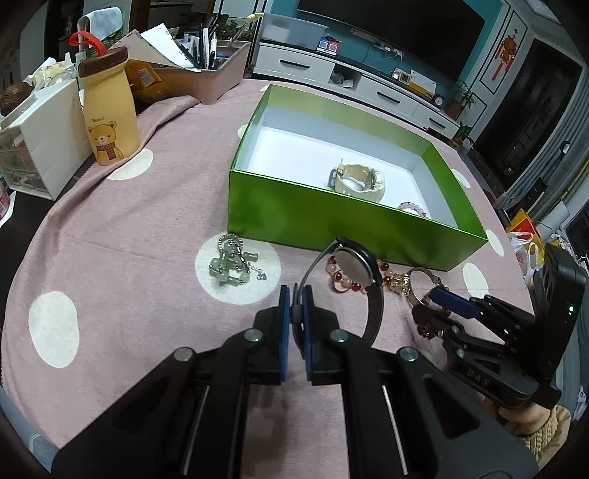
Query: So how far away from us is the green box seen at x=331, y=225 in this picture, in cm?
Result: 18.0
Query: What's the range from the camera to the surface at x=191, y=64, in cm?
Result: 26.5
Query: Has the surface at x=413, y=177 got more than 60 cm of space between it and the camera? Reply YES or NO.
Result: NO
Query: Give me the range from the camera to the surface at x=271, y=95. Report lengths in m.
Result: 0.270
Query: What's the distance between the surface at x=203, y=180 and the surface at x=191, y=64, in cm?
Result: 23.4
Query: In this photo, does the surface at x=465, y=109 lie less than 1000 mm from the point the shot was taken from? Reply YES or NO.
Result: NO
